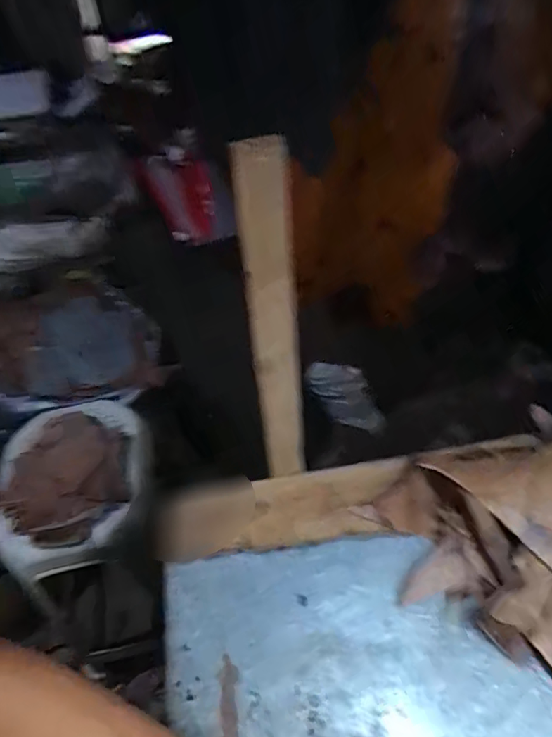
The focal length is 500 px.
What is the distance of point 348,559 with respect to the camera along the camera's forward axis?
52.7 centimetres

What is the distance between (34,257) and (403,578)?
1.233m

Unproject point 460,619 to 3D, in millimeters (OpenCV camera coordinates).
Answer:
(178, 242, 482)

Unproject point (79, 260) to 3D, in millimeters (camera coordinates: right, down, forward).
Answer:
(-527, -289, 1353)

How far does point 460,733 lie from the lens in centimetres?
42.5

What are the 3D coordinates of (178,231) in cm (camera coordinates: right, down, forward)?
(-22.1, -30.8, 113.6)

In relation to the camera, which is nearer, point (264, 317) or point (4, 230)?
point (264, 317)

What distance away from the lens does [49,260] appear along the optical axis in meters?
1.349

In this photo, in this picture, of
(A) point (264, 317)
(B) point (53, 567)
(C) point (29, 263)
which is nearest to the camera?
(A) point (264, 317)

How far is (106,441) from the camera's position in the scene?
934mm

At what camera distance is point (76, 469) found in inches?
35.77

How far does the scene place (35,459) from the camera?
3.081 feet

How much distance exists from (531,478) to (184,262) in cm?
96.2

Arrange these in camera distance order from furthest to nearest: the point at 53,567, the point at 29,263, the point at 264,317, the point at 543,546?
the point at 29,263, the point at 53,567, the point at 543,546, the point at 264,317

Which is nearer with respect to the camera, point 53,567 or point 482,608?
point 482,608

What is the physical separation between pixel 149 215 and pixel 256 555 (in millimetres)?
836

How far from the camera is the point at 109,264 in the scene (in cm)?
135.9

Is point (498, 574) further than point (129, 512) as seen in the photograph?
No

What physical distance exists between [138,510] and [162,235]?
2.052 ft

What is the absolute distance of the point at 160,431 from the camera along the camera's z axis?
1334 millimetres

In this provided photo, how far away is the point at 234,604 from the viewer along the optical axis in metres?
0.498

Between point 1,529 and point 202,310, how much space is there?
72.8 centimetres

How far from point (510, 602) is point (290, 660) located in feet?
0.708
